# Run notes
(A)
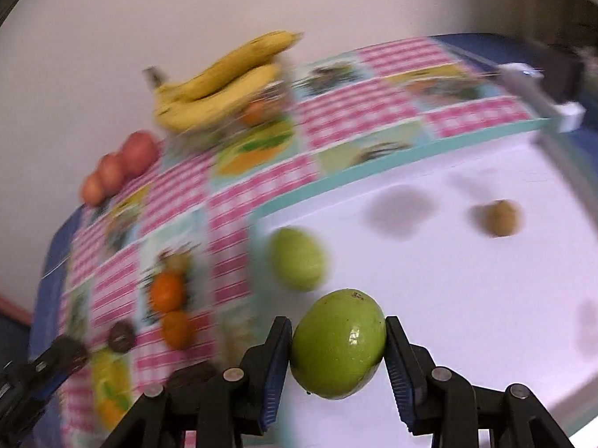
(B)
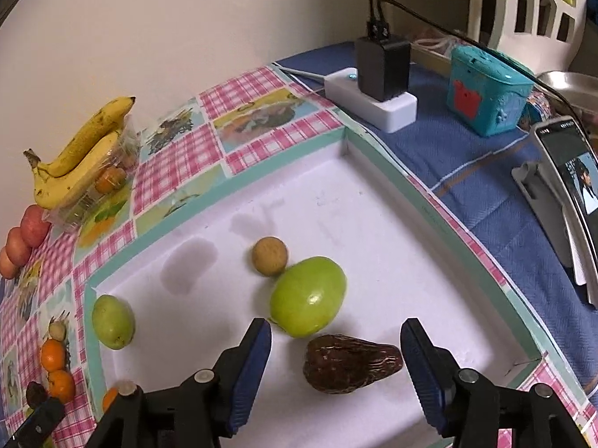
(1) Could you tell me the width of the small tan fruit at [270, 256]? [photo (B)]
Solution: Close to 27mm.
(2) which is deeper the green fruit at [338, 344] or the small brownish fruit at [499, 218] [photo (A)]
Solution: The small brownish fruit is deeper.
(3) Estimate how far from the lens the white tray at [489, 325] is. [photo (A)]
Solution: Around 156mm.
